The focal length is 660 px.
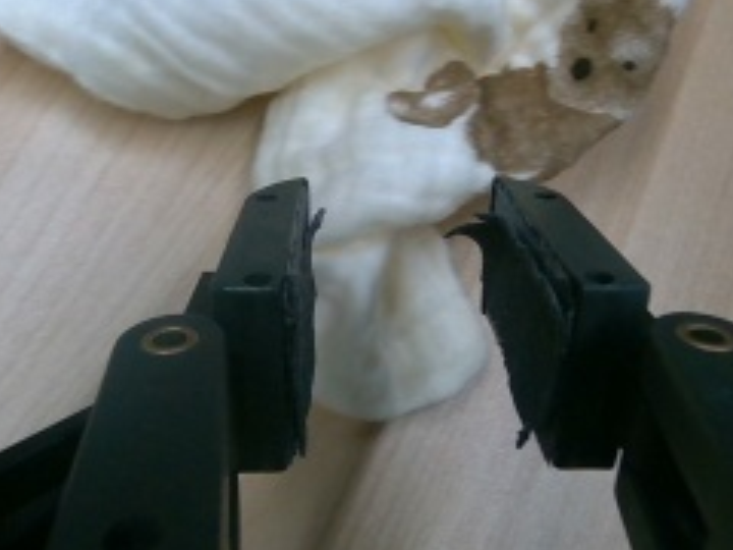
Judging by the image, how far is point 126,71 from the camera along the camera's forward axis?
0.436 ft

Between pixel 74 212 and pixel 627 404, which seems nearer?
pixel 627 404

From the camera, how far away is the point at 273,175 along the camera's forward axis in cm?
13.5

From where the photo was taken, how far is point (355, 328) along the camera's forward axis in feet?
0.38

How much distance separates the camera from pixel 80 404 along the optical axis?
120mm

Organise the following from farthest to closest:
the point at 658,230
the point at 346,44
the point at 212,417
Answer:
the point at 658,230
the point at 346,44
the point at 212,417

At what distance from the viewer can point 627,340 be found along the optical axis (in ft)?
0.25

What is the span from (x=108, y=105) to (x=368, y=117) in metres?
0.06

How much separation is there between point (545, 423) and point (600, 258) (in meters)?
0.02

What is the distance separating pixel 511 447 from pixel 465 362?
19 millimetres

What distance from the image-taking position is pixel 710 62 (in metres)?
0.18

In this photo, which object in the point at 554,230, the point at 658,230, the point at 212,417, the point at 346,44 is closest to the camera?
the point at 212,417

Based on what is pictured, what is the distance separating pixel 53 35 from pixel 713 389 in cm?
13.4

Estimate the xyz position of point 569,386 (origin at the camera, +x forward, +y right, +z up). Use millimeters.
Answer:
(79, 24, -13)

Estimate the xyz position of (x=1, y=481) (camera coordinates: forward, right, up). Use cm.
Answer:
(6.3, -3.5, -2.0)

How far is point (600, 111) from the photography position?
0.14 m

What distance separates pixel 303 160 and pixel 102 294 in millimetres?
47

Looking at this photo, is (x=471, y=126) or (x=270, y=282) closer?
(x=270, y=282)

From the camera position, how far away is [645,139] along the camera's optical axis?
16.3 centimetres

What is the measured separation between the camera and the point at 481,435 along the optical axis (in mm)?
131

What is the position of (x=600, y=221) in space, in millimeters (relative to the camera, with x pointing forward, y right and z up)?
(153, 54, 12)

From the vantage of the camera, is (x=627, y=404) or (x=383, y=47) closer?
(x=627, y=404)
